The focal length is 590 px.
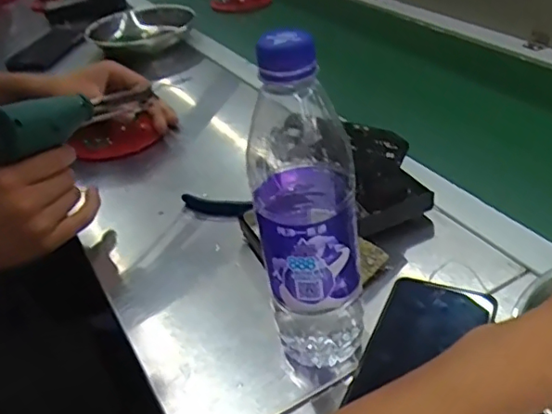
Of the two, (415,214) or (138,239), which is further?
(138,239)

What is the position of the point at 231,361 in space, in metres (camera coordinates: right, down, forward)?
(-0.033, 0.114, 0.433)

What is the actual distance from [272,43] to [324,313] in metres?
0.17

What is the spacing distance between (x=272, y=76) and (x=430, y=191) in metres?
0.27

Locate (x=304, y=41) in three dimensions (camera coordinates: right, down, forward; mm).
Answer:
(15, -86, 303)

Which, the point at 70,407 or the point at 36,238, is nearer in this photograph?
the point at 36,238

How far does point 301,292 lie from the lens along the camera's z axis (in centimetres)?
36.8

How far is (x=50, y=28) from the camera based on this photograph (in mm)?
1365

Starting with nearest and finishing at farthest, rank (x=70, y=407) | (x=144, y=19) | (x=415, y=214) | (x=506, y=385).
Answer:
(x=506, y=385) < (x=415, y=214) < (x=70, y=407) < (x=144, y=19)

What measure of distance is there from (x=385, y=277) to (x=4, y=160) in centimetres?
35.1

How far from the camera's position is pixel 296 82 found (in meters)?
0.31

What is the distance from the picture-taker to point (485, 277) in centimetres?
47.1

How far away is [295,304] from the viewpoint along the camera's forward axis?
377 mm

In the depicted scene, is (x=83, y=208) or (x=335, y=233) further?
(x=83, y=208)

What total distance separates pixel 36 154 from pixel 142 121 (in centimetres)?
21.7

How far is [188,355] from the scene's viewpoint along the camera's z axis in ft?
1.45

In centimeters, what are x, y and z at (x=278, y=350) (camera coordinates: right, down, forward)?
(0.2, 10.6, 43.5)

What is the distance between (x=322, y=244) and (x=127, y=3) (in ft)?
3.92

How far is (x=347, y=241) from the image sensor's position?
0.36 m

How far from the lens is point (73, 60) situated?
1142 mm

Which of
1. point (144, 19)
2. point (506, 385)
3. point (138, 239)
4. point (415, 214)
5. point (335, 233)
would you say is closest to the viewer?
point (506, 385)

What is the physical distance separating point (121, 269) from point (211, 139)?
183mm

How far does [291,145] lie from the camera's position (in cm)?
49.7
